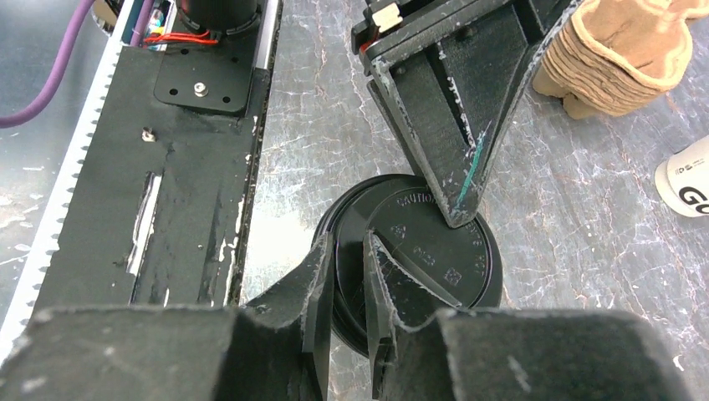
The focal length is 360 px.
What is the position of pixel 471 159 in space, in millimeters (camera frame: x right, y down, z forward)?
(51, -18, 155)

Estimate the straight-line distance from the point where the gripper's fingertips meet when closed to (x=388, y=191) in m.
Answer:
0.032

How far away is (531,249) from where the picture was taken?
30.4 centimetres

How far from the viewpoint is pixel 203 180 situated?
0.271 meters

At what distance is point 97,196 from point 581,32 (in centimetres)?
38.5

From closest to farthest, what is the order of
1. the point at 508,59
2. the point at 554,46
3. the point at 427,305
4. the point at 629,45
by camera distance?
the point at 427,305
the point at 508,59
the point at 554,46
the point at 629,45

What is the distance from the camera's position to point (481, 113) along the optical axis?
149 mm

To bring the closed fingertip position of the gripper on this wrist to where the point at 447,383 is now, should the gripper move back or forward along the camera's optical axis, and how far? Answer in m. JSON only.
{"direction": "back", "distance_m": 0.114}

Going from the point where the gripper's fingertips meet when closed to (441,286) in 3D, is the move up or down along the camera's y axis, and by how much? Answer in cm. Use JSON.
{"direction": "down", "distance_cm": 2.0}

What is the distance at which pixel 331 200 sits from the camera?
28.6 centimetres

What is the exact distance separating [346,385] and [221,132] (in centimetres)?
21.0

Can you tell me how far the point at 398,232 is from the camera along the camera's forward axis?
6.28 inches

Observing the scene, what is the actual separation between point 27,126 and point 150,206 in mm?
109

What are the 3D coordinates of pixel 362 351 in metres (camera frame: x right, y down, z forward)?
(0.004, 0.062, 0.149)

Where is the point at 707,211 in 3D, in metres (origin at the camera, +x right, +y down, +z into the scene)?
(0.323, 0.009, 0.327)

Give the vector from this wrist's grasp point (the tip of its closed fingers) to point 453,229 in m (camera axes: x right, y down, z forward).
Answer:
(0.047, -0.004, 0.015)

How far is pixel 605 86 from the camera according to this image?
0.296 metres

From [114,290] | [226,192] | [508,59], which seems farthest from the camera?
[226,192]

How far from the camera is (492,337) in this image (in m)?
0.032

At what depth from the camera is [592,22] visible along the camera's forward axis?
339mm

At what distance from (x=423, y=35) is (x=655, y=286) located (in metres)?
0.332

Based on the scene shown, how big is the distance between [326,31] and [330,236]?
0.267m

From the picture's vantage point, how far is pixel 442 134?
15.0 cm

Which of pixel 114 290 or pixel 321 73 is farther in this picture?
pixel 321 73

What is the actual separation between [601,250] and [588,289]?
0.041m

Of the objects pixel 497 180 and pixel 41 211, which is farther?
pixel 497 180

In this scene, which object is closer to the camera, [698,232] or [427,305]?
[427,305]
